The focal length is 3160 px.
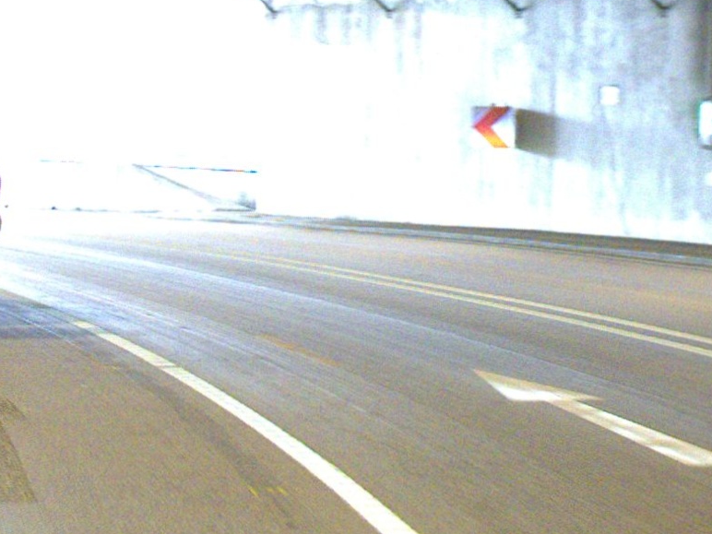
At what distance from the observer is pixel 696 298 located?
25.2m

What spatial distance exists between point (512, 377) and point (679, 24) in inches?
694

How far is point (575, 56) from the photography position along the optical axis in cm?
3795

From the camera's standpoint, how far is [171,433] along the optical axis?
49.3ft

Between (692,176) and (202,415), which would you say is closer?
(202,415)

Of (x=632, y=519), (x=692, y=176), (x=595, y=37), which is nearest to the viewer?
(x=632, y=519)

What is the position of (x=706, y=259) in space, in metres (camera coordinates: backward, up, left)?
(-30.85, 0.08, -3.41)

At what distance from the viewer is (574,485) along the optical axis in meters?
13.0

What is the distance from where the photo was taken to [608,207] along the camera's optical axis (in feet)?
121

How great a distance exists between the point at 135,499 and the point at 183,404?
393cm

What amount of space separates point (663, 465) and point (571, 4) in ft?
80.8

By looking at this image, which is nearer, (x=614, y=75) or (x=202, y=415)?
(x=202, y=415)

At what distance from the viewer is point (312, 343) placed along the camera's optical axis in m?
20.6

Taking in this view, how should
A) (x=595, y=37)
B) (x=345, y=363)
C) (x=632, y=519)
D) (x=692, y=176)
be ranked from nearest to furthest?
(x=632, y=519) → (x=345, y=363) → (x=692, y=176) → (x=595, y=37)

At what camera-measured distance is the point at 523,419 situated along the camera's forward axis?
51.8ft

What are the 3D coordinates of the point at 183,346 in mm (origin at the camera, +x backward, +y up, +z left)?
(-20181, -503, 1105)

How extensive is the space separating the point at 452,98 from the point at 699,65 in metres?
7.11

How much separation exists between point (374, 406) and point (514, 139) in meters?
22.6

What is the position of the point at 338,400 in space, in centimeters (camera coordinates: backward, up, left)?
(-1663, -70, 9)

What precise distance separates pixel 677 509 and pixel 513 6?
27.7 meters

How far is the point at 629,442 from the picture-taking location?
14741 millimetres

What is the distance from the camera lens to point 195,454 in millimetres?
14151
